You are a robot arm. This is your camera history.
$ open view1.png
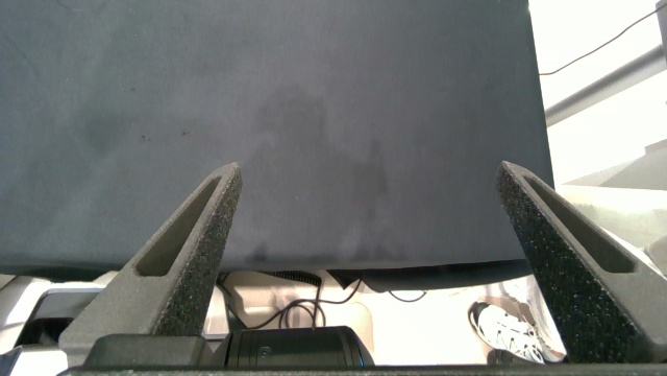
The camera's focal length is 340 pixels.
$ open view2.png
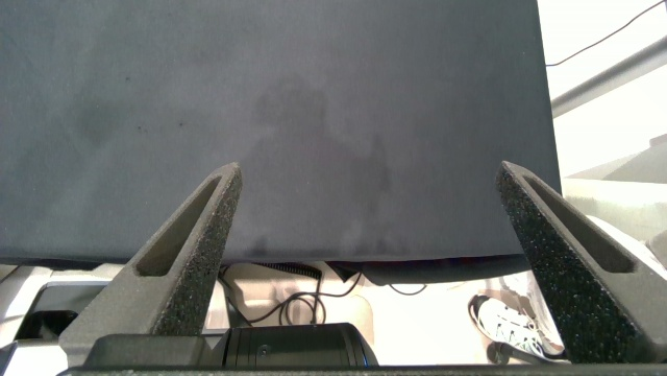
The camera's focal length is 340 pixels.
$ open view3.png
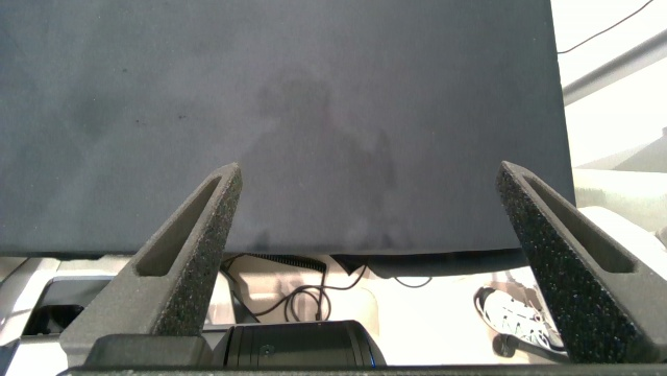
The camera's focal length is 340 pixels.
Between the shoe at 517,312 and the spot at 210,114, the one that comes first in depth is the spot at 210,114.
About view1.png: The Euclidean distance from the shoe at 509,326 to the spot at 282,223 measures 1066 mm.
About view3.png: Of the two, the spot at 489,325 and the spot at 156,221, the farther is the spot at 489,325.
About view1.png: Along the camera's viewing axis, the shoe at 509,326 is 1077 mm out.
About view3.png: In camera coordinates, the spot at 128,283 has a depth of 74 mm.
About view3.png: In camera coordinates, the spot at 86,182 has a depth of 256 mm.
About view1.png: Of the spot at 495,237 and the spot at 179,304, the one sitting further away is the spot at 495,237.
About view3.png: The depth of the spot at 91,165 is 258 mm.
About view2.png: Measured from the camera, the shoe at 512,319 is 1075 mm away.
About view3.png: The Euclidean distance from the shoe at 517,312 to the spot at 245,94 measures 1122 mm.
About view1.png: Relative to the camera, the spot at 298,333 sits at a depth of 187 mm.
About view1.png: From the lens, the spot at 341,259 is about 297 mm away.
